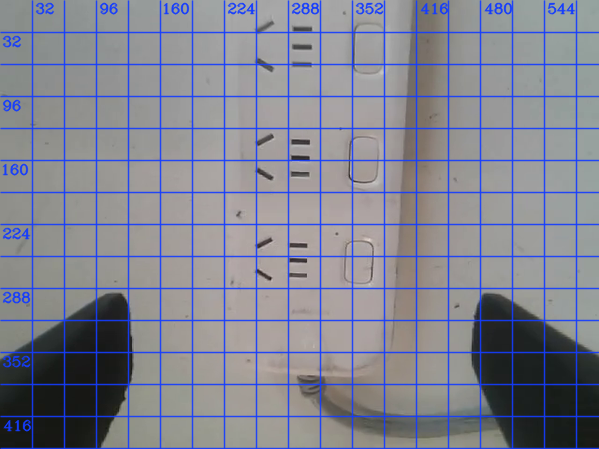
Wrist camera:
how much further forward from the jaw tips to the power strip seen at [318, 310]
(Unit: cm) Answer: 5.9
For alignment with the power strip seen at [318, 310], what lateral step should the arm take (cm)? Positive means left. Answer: -0.7
